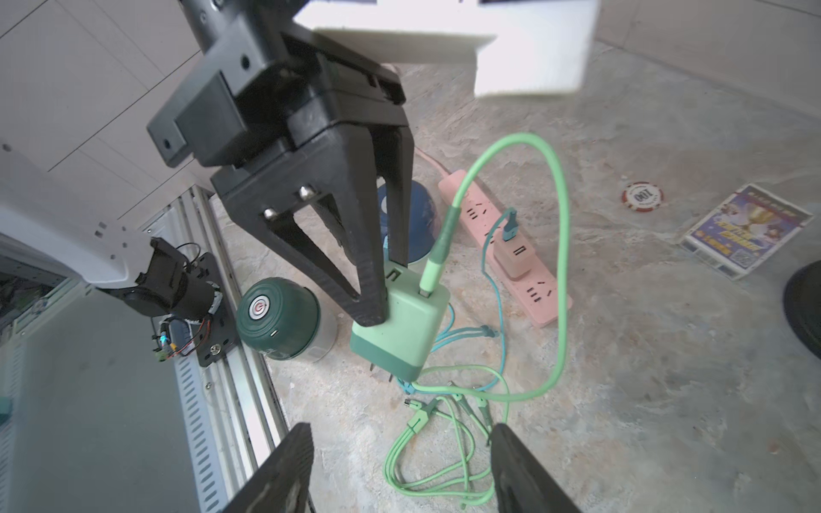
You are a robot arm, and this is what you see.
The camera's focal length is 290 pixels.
Operator: So if the pink adapter @ 515,257 were to go to where the green plug adapter @ 400,324 is, what's that move in the camera's left/right, up/down and forward/back?
Options: 0.12 m right, 0.04 m down, 0.15 m back | 0.12 m right, 0.04 m up, 0.15 m back | 0.12 m left, 0.04 m up, 0.15 m back | 0.12 m left, 0.04 m down, 0.15 m back
Robot: 0.12 m left, 0.04 m down, 0.15 m back
Operator: Which direction, right or left, would a robot push the pink adapter @ 515,257 to get it to the dark green grinder?
Options: right | left
Robot: left
Operator: To bring the chip to the dark green grinder, is the motion to the right or to the left in the image?
Options: right | left
Robot: left
Operator: Would carrying the green plug adapter @ 400,324 to the dark green grinder move it farther from the camera or closer to the camera?
Options: farther | closer
Robot: farther
Operator: When the green plug adapter @ 400,324 is the comparison point, does the chip sit farther from the camera or closer to it?
Options: closer | farther
Robot: farther
Operator: To bring the dark green grinder over to the chip, does the robot need to move it down or up in the image?
Options: up | down
Robot: up
